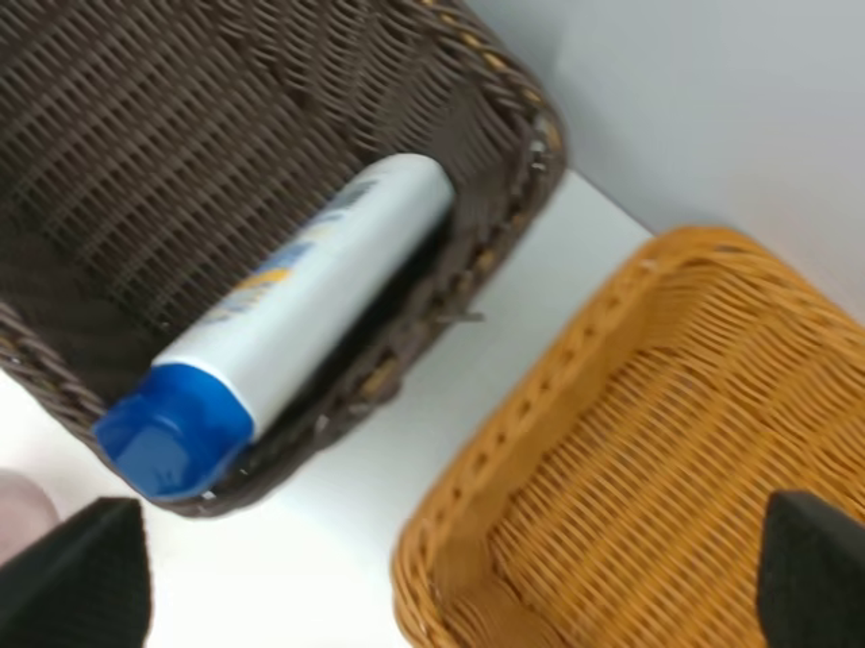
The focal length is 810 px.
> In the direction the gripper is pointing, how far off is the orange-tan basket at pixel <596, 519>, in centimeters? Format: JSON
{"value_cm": 19.1}
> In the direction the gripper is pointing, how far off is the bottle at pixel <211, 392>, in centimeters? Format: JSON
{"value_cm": 10.5}
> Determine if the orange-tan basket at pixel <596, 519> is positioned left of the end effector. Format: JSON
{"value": false}
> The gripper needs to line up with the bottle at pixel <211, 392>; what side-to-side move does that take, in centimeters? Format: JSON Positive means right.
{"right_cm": -6.6}
